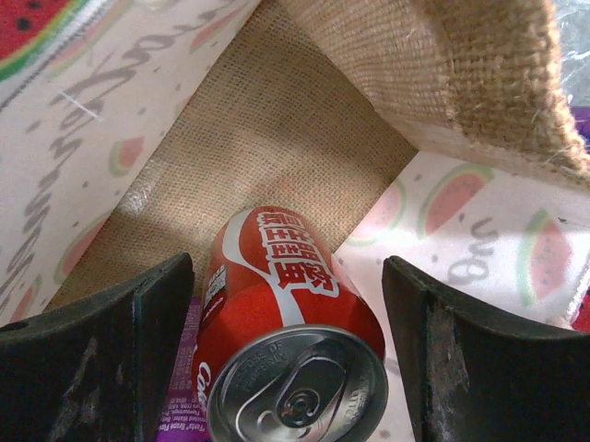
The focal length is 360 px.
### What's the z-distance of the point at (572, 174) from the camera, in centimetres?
6.4

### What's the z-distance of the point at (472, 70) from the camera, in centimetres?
6.9

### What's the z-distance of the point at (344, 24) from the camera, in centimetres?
11.4

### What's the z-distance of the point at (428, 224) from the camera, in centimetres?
17.3

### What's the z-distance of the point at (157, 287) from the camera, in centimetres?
11.0

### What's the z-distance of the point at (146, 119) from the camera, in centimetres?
14.4

